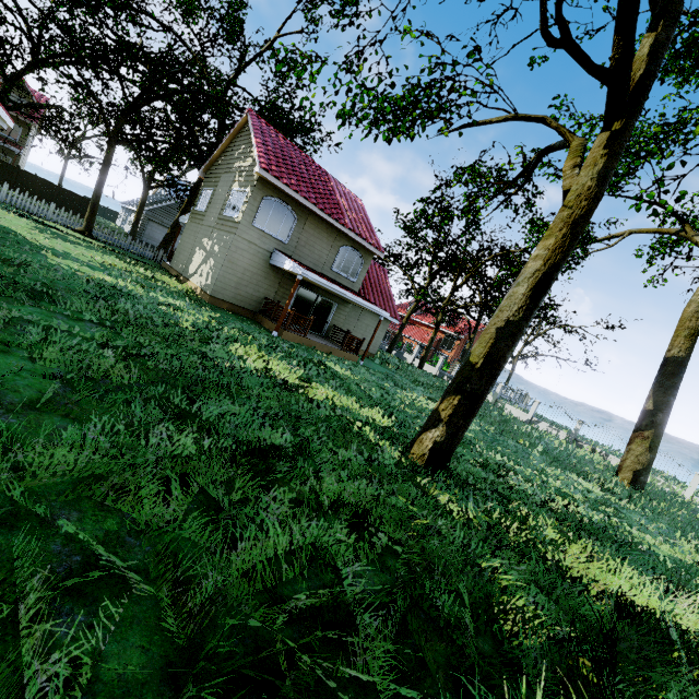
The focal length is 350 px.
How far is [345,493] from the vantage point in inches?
175

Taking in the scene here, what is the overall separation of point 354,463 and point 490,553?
213 cm

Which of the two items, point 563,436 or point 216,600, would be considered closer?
point 216,600

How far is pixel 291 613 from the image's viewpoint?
2.52 meters

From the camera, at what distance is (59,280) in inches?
335

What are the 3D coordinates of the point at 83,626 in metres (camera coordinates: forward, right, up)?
(1.72, -1.31, -1.36)

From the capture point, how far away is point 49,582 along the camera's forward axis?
2.02m

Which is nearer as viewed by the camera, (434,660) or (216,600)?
(216,600)

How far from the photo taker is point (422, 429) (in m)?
7.30

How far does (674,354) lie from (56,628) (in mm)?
22286

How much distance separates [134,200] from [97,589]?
5680 cm

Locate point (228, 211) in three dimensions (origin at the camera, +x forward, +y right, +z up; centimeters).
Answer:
(1709, -590, 676)

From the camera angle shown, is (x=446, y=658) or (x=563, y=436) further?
(x=563, y=436)

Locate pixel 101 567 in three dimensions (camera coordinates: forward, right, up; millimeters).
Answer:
(2234, -1589, -1393)

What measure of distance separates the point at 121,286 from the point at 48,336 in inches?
254

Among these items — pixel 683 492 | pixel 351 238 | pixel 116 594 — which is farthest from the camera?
pixel 683 492

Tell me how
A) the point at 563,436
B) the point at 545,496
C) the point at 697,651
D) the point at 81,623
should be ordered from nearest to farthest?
the point at 81,623 → the point at 697,651 → the point at 545,496 → the point at 563,436

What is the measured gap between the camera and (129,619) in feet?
6.61

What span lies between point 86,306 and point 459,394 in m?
7.65

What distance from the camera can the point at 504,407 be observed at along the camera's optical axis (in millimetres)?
28703

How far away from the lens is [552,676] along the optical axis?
3010 mm

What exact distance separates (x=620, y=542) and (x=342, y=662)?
7.75m

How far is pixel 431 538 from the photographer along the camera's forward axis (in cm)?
417
